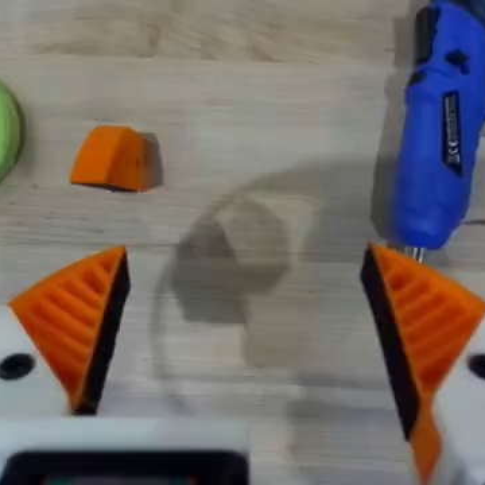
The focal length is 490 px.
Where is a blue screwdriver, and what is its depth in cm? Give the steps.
Location: (458, 24)
Edges: (406, 123), (479, 132)
Size in the image = sqrt((479 - 406)**2 + (132 - 123)**2) = 74 px
Real size ~ 4.3 cm
Depth = focal length * real size / size in the image = 490 * 4.3 / 74 = 28.5 cm
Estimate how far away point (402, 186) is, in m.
0.307
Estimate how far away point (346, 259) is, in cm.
34.5
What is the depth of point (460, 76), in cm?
29.8
